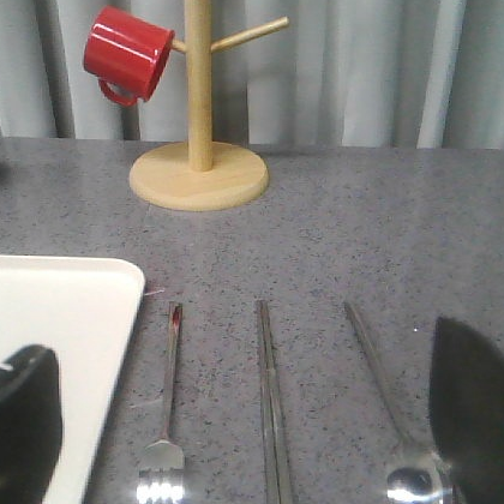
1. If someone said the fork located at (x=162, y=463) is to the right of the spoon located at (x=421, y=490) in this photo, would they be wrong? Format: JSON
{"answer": "yes"}
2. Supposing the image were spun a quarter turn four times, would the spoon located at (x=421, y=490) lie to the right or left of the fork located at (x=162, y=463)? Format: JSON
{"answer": "right"}
